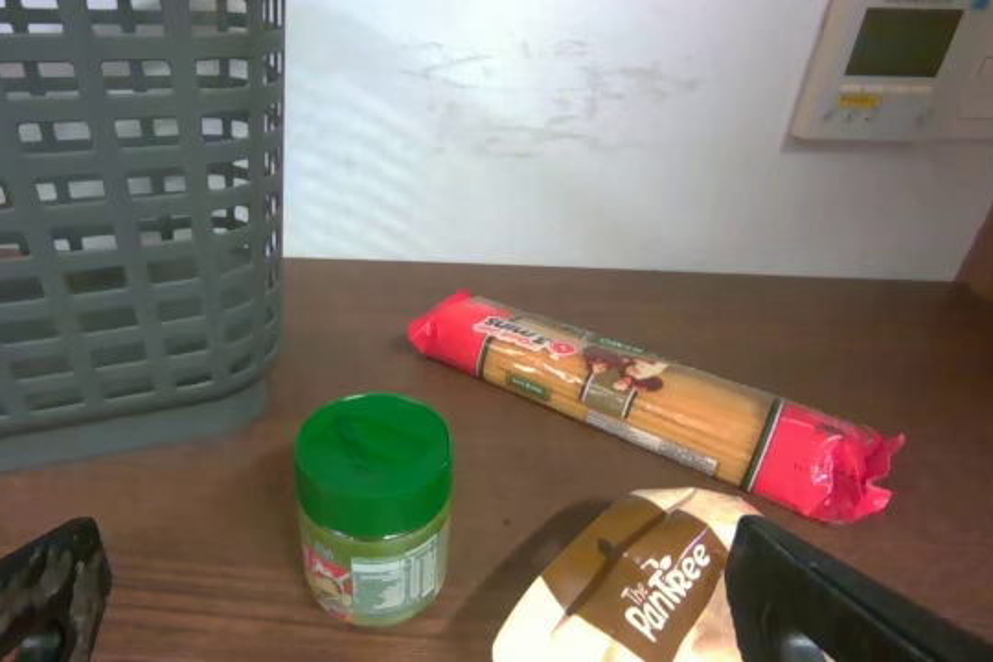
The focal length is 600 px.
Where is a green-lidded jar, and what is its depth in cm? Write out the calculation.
Pixel: (376, 438)
Opposite edges: (373, 394), (373, 626)
Apparent size = 626 - 394 = 232 px
Real size ≈ 10.0 cm
Depth = focal length · real size / apparent size = 600 · 10.0 / 232 = 25.9 cm
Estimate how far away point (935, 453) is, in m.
0.380
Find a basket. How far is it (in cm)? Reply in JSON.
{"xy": [61, 127], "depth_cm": 25.3}
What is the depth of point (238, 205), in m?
0.299
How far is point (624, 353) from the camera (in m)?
0.406
